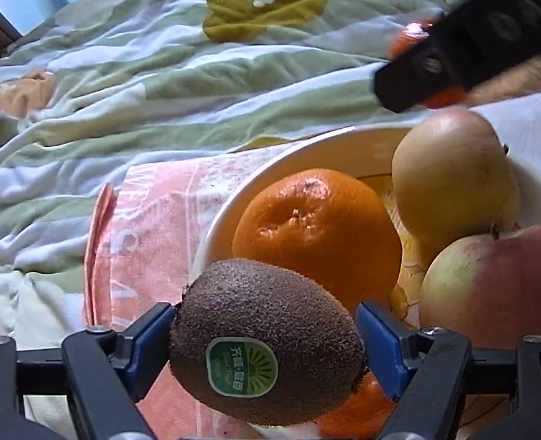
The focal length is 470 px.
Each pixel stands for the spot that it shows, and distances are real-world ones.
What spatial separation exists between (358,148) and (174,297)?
142 mm

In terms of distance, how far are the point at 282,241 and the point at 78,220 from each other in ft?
1.63

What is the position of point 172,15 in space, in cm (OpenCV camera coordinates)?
(-21.2, -44.3, 92.1)

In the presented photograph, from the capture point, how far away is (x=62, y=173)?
0.68 metres

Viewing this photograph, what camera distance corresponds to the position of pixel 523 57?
3.26 inches

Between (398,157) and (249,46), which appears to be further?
(249,46)

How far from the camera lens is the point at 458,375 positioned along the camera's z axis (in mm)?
82

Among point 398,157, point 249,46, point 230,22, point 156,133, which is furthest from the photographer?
point 230,22

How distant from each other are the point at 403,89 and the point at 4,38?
58.44 inches

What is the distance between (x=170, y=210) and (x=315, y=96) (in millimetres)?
405

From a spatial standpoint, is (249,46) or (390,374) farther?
(249,46)

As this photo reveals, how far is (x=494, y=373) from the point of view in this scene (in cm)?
9.1

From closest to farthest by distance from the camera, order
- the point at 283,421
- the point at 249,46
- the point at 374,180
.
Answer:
the point at 283,421
the point at 374,180
the point at 249,46

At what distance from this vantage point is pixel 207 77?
737 millimetres

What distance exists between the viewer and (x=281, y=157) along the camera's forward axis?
0.27m

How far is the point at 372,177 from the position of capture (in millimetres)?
283

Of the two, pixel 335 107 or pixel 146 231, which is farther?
pixel 335 107

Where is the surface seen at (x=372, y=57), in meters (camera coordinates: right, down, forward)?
(0.169, -0.269, 0.725)

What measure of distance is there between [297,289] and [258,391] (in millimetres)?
31

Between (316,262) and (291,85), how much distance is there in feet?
1.79

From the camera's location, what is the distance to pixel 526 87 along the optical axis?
592 mm

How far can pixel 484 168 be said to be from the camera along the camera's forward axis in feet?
0.63

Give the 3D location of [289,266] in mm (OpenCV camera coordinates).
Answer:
(8, 19, 191)
